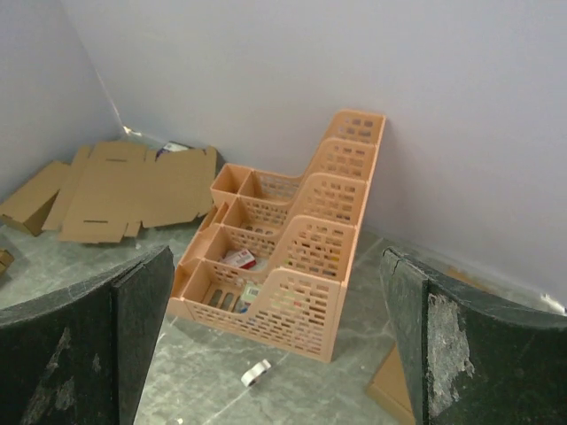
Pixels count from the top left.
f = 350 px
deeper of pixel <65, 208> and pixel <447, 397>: Pixel <65, 208>
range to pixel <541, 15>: 0.379 m
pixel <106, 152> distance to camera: 0.885 m
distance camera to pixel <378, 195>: 0.705 m
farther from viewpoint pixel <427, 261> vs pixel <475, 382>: Pixel <427, 261>
